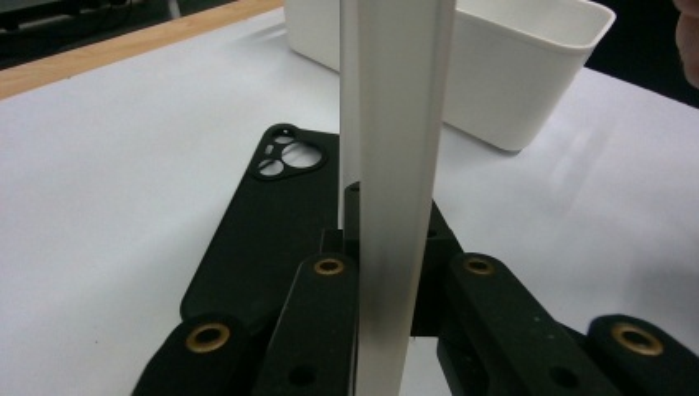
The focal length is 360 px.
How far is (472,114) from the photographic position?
0.931 feet

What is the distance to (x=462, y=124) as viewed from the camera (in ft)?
0.970

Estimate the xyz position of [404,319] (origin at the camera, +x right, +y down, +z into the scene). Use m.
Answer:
(0.013, 0.028, 0.081)

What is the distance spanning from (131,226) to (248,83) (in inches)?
6.87

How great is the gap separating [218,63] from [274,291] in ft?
0.861

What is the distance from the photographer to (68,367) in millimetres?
165

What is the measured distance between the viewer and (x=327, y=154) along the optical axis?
0.853ft

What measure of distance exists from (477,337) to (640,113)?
416mm

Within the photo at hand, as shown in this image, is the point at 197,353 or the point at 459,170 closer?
the point at 197,353

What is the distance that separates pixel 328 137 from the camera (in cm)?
27.4

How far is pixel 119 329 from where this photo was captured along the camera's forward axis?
0.178 metres

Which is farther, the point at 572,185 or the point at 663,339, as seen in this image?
the point at 572,185

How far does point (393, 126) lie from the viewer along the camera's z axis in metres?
0.060

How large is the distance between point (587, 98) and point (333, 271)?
1.319 feet

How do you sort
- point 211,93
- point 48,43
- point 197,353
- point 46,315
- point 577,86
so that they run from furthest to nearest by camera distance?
point 48,43, point 577,86, point 211,93, point 46,315, point 197,353

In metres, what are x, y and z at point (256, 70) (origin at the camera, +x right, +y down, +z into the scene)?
(-0.090, -0.126, 0.351)

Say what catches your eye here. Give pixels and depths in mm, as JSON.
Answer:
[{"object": "bin", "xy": [510, 75], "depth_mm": 246}, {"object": "black phone case", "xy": [264, 223], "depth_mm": 216}]

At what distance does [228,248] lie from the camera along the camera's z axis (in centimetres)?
20.3
